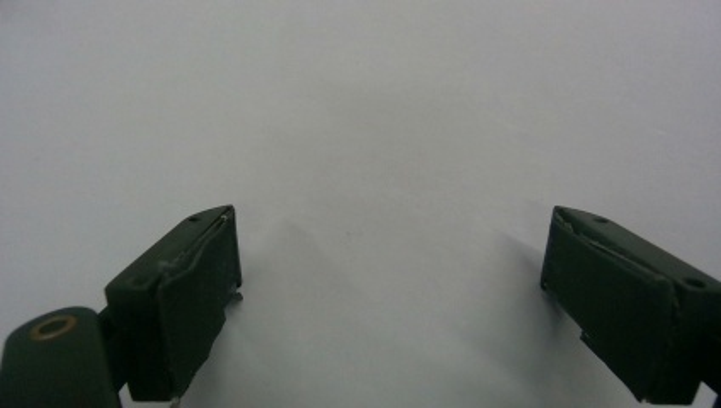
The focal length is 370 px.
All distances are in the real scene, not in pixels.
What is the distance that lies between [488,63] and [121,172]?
0.453 ft

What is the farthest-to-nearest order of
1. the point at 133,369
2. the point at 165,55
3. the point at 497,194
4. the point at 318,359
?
1. the point at 165,55
2. the point at 497,194
3. the point at 318,359
4. the point at 133,369

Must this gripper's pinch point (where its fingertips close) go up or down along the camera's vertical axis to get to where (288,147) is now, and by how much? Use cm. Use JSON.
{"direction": "up", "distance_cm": 2.5}

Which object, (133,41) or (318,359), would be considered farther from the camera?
(133,41)

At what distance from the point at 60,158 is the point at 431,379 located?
13.4 centimetres

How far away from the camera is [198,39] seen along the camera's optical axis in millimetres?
149

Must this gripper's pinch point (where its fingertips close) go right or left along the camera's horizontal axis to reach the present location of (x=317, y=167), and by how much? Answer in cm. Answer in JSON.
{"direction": "left", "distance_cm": 2.3}

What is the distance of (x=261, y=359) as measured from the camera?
0.093 meters

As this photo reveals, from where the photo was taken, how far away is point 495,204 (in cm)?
11.4

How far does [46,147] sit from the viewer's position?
0.123 meters

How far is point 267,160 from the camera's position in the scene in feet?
0.396

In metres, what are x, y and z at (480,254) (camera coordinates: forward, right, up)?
(0.107, 0.035, -0.015)

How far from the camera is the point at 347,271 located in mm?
104

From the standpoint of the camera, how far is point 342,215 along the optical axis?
11.2 cm

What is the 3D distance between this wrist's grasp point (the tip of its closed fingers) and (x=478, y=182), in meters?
0.032

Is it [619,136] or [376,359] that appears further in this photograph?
[619,136]

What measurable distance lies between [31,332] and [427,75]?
0.435 ft

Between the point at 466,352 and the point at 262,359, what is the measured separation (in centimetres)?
5.2

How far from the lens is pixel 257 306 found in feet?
0.325

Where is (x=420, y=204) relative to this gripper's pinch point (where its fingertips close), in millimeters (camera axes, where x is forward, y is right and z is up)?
(1, 10, 6)

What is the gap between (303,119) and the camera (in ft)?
0.422

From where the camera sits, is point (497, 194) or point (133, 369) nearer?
point (133, 369)

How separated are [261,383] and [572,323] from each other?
3.24 inches

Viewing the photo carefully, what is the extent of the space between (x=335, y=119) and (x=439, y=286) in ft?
0.216

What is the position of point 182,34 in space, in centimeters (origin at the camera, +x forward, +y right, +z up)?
(15.0, -7.2, 6.9)

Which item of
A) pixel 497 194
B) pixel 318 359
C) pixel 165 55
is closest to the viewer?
pixel 318 359

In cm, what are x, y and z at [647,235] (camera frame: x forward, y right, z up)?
(11.1, 8.7, -1.0)
